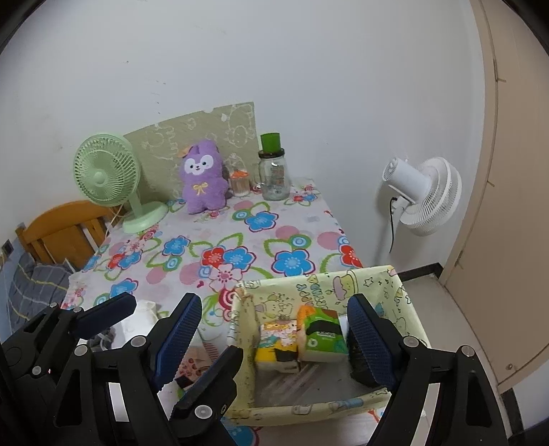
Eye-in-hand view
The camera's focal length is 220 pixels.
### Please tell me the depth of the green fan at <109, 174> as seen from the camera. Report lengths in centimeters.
About 43.6 centimeters.

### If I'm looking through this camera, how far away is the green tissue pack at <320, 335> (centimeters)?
It's roughly 22.2 centimeters from the lens.

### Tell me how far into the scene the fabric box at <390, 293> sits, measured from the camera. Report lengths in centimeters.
23.0 centimeters, roughly.

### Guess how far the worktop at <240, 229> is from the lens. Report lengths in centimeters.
Estimated at 52.4 centimeters.

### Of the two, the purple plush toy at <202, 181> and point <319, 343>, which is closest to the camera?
Point <319, 343> is in front.

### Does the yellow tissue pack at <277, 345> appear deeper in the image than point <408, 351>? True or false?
True

